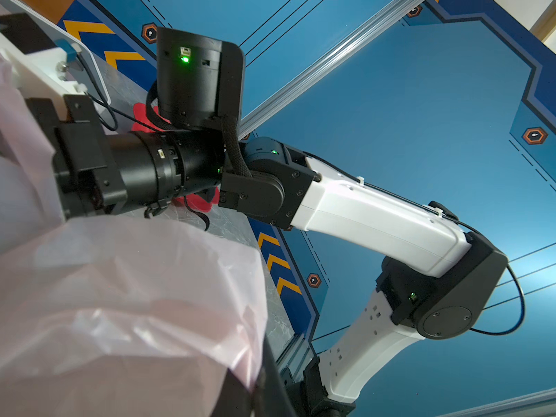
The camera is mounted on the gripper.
The camera is separated from point (x=35, y=148) by ten centimetres.
The distance from the camera to point (x=304, y=14) is sixty-eight centimetres.
Comparing point (x=168, y=61) and point (x=436, y=114), the smaller distance from the camera belongs to point (x=168, y=61).
Looking through the camera, point (x=508, y=360) is about sixty-three centimetres away.
Between point (x=307, y=402) and point (x=368, y=335), the one that lies farther from the camera is point (x=307, y=402).
